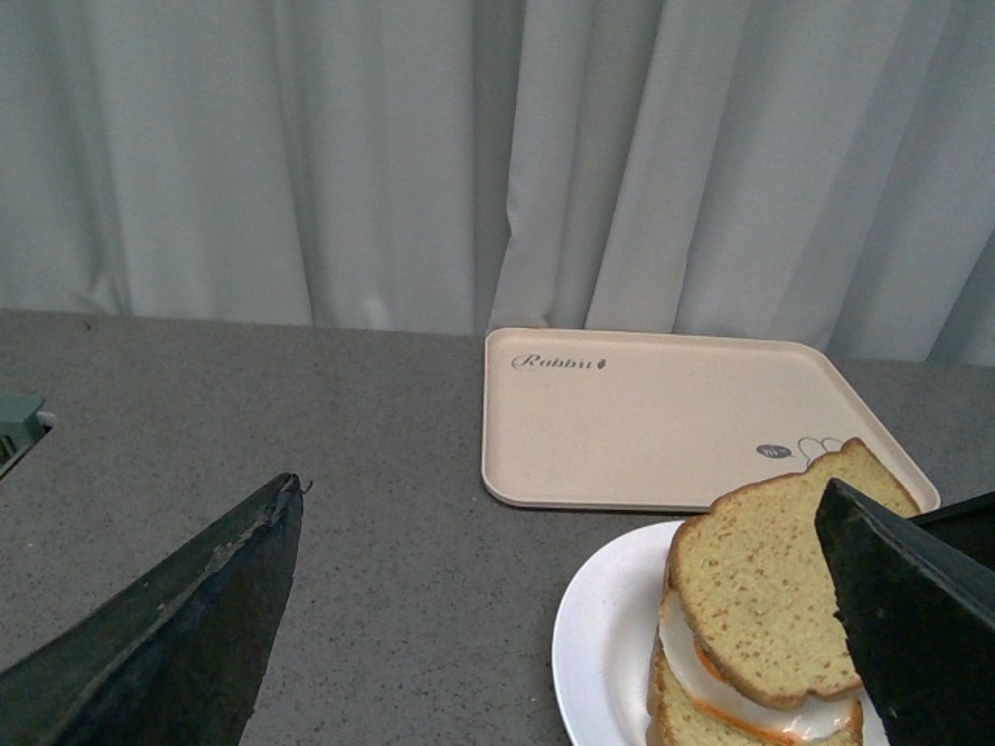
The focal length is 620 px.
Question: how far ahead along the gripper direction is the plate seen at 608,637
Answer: That'd be 16.6 cm.

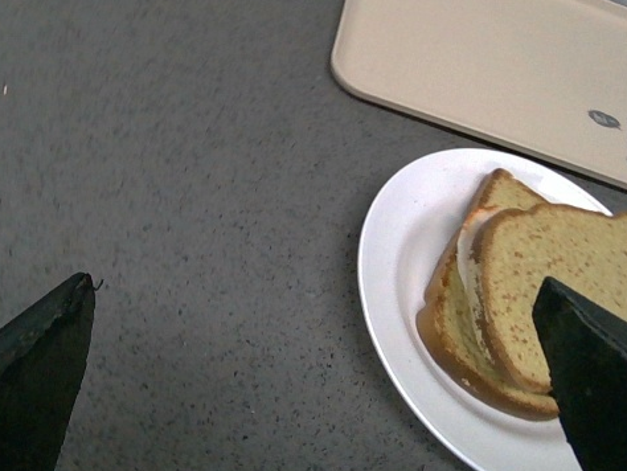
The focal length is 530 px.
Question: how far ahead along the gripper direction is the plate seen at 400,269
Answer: That'd be 18.8 cm.

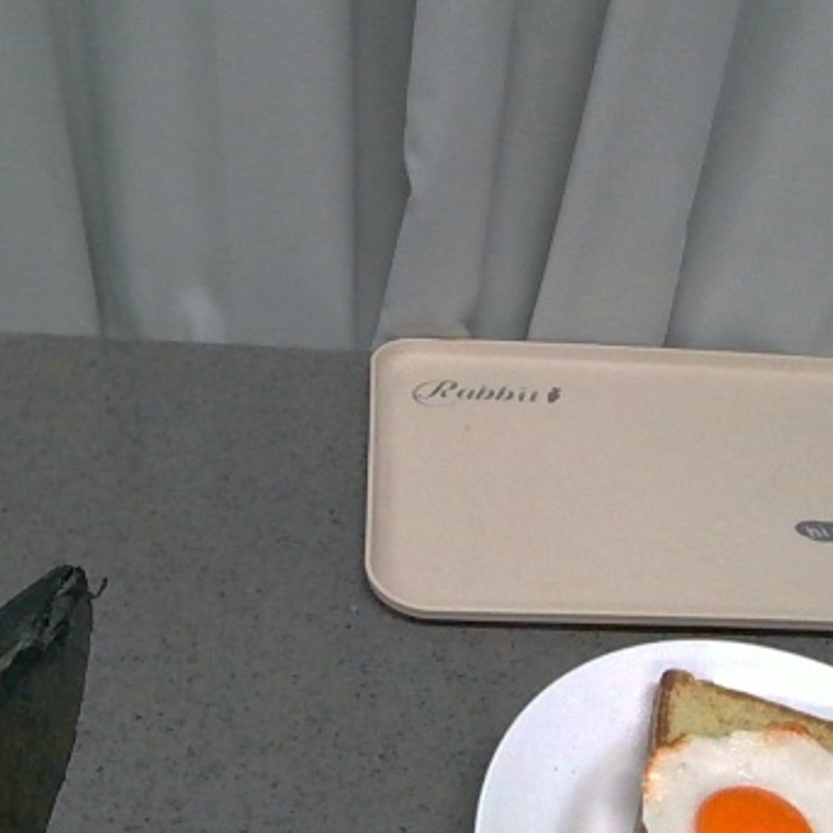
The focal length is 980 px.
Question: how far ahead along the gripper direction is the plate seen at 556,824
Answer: That'd be 16.5 cm.

